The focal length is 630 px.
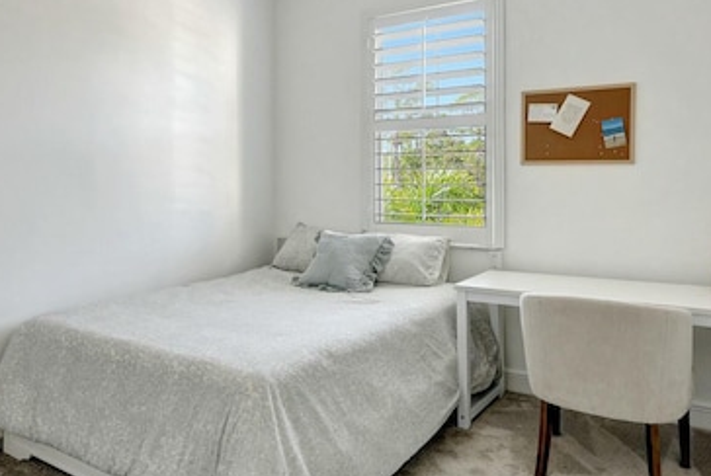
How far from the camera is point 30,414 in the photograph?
240cm

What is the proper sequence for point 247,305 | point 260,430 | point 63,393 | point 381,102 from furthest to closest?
1. point 381,102
2. point 247,305
3. point 63,393
4. point 260,430

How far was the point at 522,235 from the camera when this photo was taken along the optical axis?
3.43 metres

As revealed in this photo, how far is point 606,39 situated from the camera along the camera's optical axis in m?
3.13

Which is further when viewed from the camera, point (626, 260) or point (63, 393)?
point (626, 260)

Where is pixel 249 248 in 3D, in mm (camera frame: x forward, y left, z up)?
(4040, 695, -66)

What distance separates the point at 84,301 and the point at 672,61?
2.96 m

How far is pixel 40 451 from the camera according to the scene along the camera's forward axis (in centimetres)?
247

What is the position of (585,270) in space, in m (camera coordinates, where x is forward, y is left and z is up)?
(3.28, -1.11, -0.15)

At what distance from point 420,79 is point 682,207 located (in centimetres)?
146

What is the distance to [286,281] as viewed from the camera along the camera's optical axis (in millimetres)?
3510

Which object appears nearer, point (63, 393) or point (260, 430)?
point (260, 430)

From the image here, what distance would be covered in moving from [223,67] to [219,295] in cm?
148

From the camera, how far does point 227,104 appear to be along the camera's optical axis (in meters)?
3.78

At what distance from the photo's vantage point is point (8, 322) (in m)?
2.63

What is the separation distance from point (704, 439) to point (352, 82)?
2.51 metres

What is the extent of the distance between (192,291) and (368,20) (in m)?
1.92

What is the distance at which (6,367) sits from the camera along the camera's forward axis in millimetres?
2511

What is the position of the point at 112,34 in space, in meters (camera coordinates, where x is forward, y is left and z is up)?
(2.99, 1.22, 1.02)

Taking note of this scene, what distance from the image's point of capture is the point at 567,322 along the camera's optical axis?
2.38 metres

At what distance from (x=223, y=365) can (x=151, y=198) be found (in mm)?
1590

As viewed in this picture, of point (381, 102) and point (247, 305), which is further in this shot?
point (381, 102)

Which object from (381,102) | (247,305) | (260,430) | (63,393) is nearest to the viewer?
(260,430)
